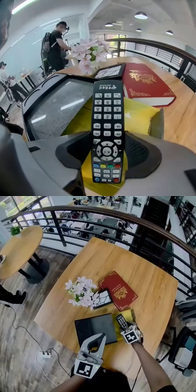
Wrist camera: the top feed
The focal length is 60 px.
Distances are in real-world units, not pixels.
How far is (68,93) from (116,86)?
13.4 cm

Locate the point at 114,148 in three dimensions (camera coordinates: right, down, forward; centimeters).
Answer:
(2.1, 7.1, 7.1)

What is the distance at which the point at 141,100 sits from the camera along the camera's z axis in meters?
0.138

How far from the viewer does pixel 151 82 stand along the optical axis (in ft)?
0.547

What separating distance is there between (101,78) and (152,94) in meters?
0.191

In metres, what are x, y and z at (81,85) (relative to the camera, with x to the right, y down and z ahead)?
(-0.047, -0.035, 0.181)

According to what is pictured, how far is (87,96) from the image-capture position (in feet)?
0.484

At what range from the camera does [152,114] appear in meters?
0.121

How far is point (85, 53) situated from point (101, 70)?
11.6 centimetres

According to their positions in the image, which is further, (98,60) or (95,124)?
(98,60)

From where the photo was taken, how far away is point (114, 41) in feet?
15.408

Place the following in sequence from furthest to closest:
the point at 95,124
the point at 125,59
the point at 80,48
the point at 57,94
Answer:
the point at 125,59
the point at 80,48
the point at 57,94
the point at 95,124

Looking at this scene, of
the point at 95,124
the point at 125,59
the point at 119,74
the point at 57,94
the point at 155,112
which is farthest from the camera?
the point at 125,59

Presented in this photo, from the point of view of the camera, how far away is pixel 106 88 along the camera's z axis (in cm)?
10.0

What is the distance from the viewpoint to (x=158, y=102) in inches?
5.42

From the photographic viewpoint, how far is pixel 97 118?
9.2 cm

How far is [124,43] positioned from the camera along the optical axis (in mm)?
4992

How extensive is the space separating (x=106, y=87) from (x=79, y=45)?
0.267m

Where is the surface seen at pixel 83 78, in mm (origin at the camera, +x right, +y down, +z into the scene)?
(-48, -60, 194)

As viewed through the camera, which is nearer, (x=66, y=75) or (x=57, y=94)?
(x=57, y=94)

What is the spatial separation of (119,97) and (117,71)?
17.7 cm

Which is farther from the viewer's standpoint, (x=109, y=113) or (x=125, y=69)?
(x=125, y=69)

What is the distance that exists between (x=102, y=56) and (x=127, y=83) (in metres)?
0.168
